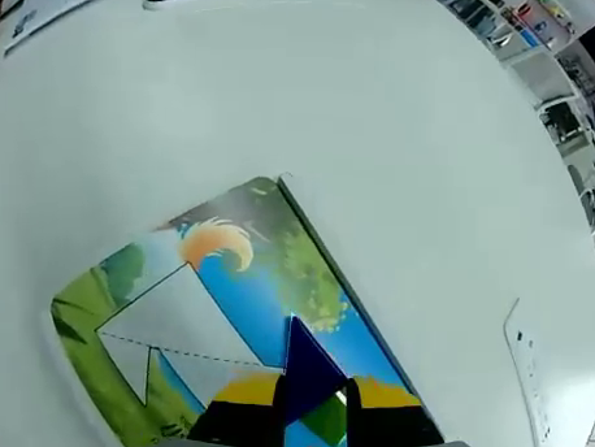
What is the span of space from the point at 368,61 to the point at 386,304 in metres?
0.253

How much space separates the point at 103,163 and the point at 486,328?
0.337m

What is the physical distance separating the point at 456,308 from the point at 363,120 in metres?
0.178

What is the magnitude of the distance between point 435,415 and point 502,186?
27.2cm

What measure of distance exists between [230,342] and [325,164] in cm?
13.5

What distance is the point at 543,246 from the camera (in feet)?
0.898

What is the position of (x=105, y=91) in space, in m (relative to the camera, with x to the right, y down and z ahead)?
(-0.156, -0.111, 0.164)

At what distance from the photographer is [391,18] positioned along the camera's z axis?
0.338 meters

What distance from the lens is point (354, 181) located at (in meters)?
0.197

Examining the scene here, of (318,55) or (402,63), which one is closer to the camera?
(318,55)

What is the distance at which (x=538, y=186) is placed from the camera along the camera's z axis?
1.050 ft

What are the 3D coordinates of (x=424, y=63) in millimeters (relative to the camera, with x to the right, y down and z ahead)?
(170, -229, 306)

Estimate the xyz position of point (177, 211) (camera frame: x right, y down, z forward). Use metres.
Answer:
(-0.072, -0.009, 0.154)

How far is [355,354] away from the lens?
13.2 centimetres

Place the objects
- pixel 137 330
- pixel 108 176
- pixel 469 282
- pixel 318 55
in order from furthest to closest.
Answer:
pixel 318 55 > pixel 469 282 > pixel 108 176 > pixel 137 330

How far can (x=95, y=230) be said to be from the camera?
135 mm

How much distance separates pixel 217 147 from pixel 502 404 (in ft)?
1.148

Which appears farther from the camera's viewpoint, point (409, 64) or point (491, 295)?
point (409, 64)

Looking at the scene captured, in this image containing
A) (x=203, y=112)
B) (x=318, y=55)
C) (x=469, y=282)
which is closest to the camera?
(x=203, y=112)

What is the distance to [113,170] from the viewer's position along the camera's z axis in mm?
149

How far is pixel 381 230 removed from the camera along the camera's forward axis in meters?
0.190

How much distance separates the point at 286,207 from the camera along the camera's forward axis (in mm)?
152

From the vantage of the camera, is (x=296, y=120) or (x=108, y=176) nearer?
(x=108, y=176)
